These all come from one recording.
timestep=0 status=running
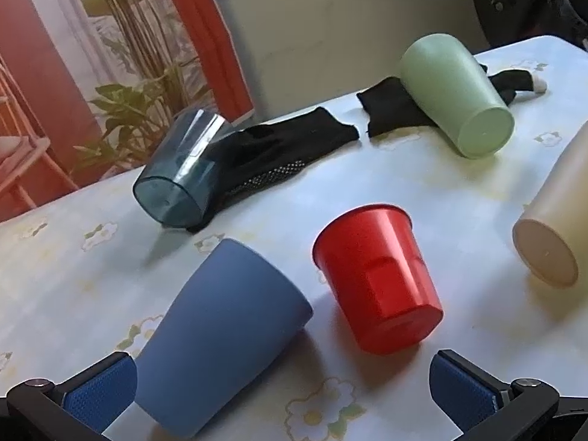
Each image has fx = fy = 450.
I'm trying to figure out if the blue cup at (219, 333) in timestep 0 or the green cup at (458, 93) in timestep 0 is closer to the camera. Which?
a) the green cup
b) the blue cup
b)
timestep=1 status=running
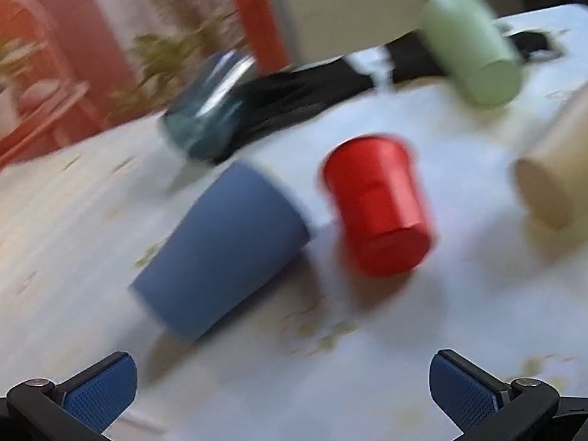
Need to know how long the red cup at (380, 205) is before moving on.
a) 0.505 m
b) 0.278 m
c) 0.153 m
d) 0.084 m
d)
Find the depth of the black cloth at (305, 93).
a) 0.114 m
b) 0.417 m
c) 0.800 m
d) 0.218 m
b)
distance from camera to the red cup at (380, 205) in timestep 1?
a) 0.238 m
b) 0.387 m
a)
